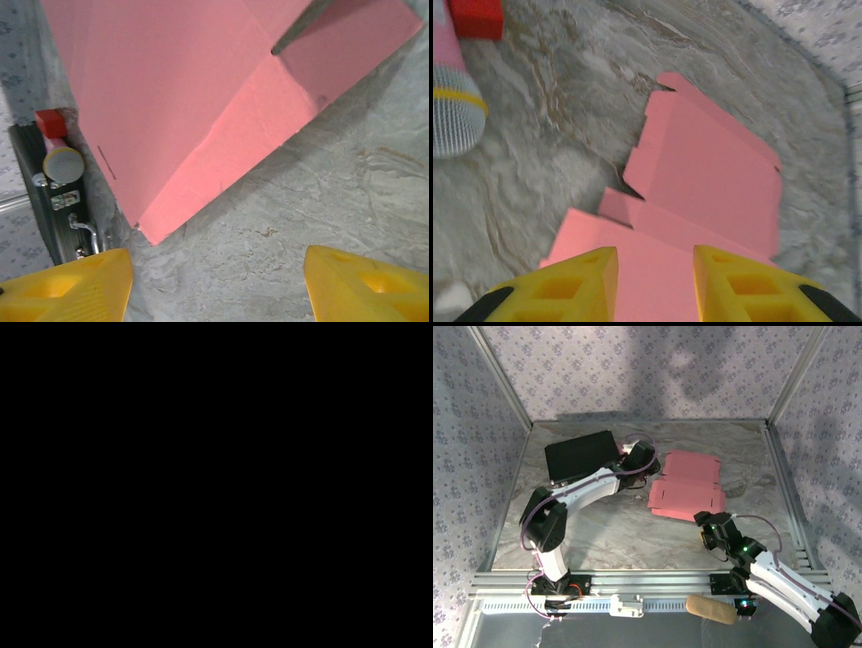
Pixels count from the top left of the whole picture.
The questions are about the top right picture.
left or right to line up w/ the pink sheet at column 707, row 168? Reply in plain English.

Right, judging by the image.

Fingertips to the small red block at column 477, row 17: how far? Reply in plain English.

I estimate 20.2 centimetres.

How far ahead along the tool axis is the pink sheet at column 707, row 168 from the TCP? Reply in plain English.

Still 19.6 centimetres.

